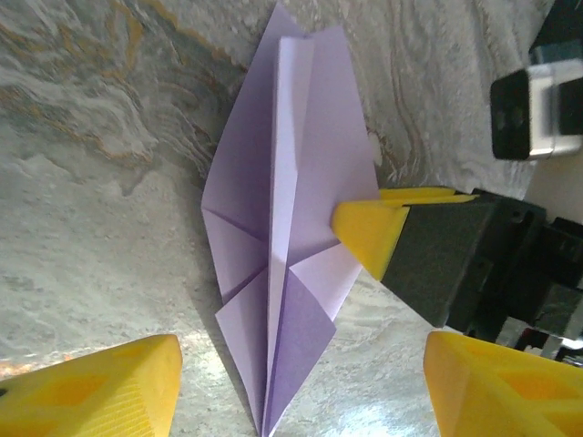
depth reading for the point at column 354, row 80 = 18.8cm
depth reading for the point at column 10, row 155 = 10.7cm
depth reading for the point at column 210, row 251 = 15.4cm
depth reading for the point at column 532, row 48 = 31.6cm
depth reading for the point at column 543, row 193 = 16.6cm
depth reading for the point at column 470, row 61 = 25.9cm
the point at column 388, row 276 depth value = 15.7cm
